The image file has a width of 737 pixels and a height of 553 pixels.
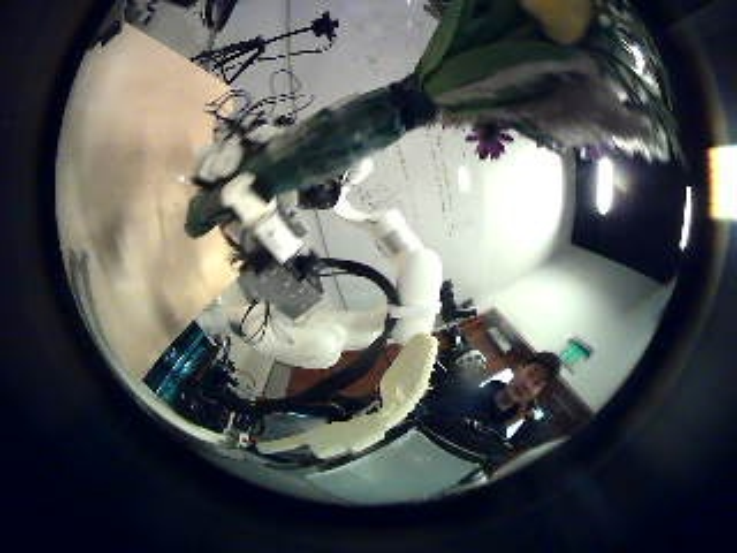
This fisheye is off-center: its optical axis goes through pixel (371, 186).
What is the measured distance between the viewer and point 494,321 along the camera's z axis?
39.86 inches

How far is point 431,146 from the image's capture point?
1.09 metres

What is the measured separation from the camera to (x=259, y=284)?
0.362 feet

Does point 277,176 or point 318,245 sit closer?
point 277,176

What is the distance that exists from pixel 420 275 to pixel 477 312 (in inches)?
58.48

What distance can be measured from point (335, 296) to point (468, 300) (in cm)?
110.3

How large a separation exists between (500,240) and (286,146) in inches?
64.29

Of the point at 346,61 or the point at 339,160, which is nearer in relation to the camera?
the point at 339,160

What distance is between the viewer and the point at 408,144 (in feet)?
3.55

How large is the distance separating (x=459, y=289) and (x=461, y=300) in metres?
0.14

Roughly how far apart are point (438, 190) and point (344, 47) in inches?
48.51

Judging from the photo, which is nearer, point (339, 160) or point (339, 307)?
point (339, 160)

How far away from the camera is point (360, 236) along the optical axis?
116.0 cm

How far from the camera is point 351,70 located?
1072 mm

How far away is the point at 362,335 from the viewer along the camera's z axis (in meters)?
0.29

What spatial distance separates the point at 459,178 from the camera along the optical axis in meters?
1.13

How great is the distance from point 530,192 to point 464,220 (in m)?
0.76

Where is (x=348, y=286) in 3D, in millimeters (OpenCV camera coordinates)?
(-166, 741, 1179)

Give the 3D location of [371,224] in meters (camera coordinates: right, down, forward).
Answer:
(0.001, 0.078, 0.358)

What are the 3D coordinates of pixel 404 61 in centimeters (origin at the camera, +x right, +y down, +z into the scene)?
(23.6, -90.5, 107.1)

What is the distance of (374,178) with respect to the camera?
108.7 centimetres
